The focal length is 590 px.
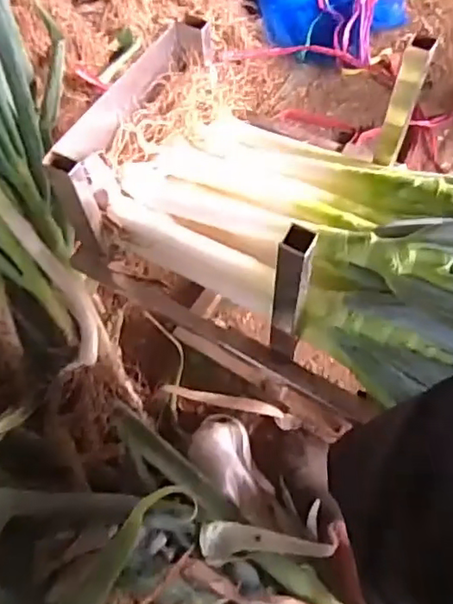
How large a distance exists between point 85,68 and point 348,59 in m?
0.488

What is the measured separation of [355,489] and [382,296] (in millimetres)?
202

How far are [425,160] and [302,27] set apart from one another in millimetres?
364

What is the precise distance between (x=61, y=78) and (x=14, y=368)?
474 millimetres

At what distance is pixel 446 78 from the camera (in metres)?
1.071

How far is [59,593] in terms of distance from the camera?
2.047 ft

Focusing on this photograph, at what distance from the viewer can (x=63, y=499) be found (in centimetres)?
67.5

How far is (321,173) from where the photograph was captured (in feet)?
2.248

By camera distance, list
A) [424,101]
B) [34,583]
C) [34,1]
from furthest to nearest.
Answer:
[424,101] → [34,1] → [34,583]

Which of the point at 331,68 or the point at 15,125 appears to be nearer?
the point at 15,125

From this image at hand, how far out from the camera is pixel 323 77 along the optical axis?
42.72 inches

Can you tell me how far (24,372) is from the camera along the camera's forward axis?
0.842 m

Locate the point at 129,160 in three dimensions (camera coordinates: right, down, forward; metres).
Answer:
(-0.119, -0.175, 0.705)

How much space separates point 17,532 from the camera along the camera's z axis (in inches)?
26.02

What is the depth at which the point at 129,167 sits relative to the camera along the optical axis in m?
0.697

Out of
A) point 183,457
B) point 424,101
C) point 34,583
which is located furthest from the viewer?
point 424,101

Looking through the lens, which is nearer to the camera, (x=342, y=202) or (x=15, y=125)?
(x=342, y=202)

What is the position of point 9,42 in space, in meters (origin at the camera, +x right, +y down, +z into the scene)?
(-0.324, -0.387, 0.826)

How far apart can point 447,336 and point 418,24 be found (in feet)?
2.707

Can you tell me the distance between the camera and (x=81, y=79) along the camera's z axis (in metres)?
0.957

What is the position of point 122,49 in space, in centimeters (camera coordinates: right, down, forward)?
(-19.2, -46.4, 102.0)

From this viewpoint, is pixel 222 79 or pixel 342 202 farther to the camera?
pixel 222 79

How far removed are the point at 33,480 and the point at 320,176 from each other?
1.626ft
